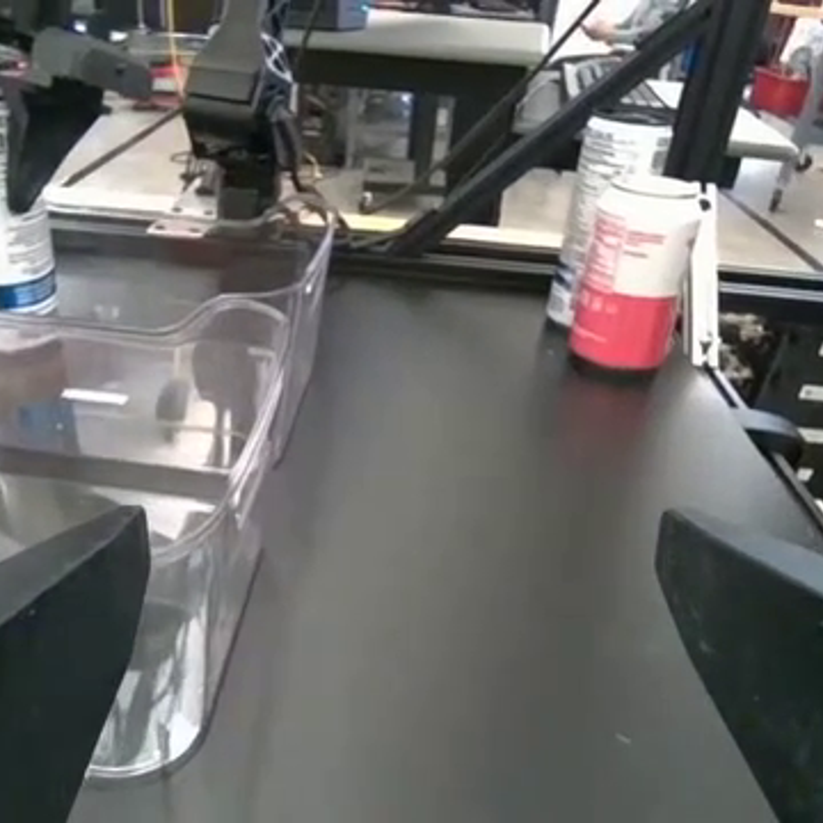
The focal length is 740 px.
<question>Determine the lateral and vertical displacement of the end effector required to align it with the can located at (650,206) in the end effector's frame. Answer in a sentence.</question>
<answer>To aim the arm at the can located at (650,206), jog it 0.181 meters to the right and 0.022 meters up.</answer>
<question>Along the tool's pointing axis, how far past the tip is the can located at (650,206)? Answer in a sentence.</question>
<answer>Moving straight along its axis, the tool tip reaches the level of the can located at (650,206) after 0.387 meters.</answer>
